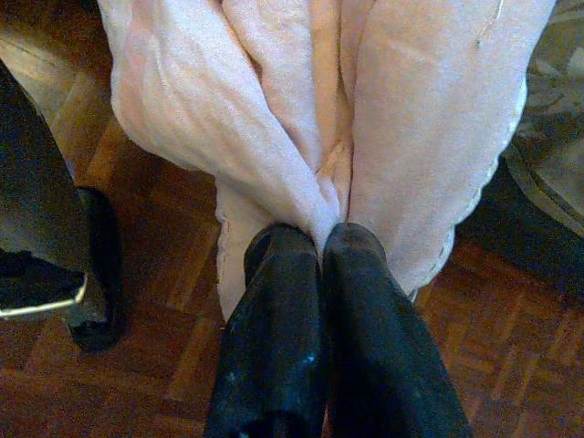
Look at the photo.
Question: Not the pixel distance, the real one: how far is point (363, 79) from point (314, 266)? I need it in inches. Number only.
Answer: 1.9

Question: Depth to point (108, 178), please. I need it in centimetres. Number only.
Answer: 51.2

